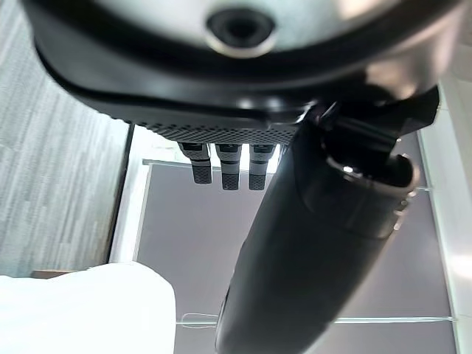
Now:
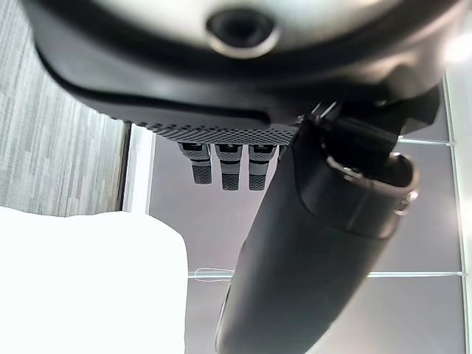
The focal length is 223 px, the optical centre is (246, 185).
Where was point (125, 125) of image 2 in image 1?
[121, 166]
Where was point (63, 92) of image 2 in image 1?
[66, 143]
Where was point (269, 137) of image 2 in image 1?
on the gripper
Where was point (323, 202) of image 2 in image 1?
on the gripper
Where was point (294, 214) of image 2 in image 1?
on the gripper
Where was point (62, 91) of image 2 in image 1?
[66, 142]
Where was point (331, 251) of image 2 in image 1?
on the gripper
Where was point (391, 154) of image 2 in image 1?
on the gripper
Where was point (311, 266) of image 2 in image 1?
on the gripper
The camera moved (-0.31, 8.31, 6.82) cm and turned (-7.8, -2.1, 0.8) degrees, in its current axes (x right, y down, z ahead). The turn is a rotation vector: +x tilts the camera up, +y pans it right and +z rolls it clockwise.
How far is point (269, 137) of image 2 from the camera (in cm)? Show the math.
Match in image 1: it moves with the camera, so can't triangulate
Depth by eye ≈ 8.5 cm
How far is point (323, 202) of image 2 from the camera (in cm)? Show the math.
Match in image 1: it moves with the camera, so can't triangulate
Depth by eye ≈ 6.1 cm
